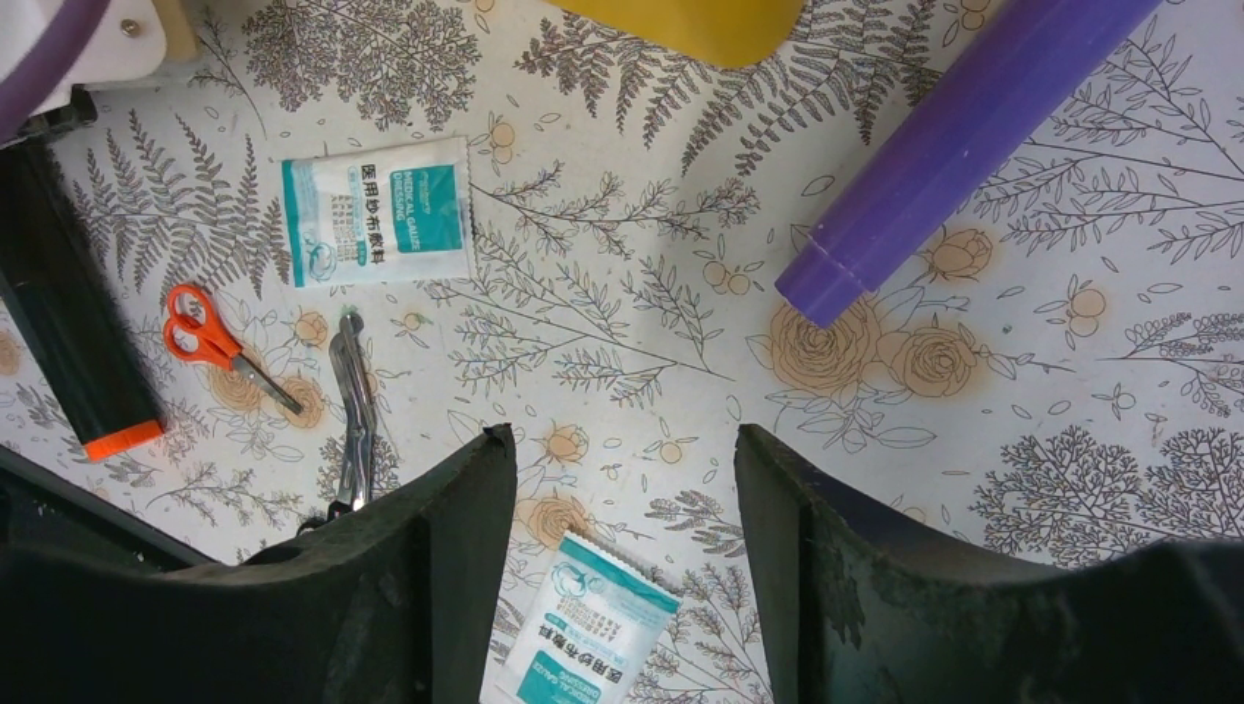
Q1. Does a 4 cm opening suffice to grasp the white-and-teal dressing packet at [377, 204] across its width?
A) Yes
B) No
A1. B)

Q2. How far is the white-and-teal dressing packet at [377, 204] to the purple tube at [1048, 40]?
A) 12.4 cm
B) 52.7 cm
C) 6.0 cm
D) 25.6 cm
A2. D)

